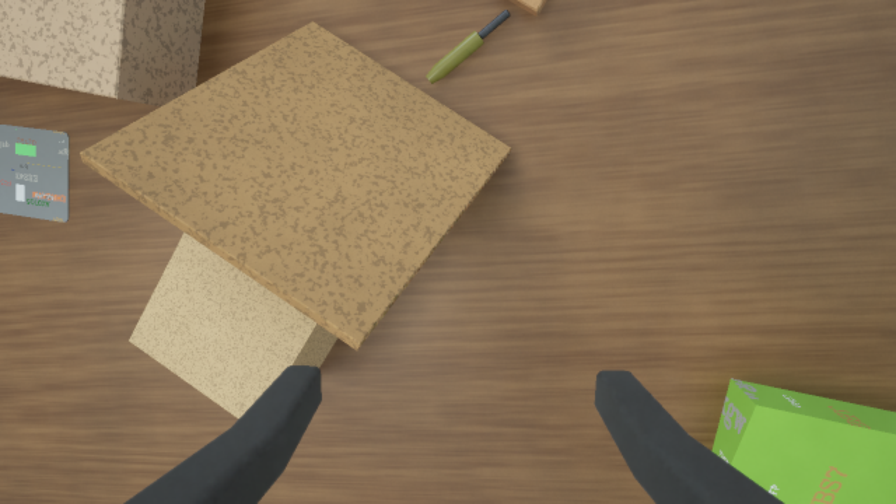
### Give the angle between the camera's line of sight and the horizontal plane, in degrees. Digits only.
78

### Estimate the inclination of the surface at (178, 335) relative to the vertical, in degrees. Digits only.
90

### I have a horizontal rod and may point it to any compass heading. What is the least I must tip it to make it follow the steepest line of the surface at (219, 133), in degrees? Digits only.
51

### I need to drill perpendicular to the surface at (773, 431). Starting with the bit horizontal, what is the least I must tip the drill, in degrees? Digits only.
76

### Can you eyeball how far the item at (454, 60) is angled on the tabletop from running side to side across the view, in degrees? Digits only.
38

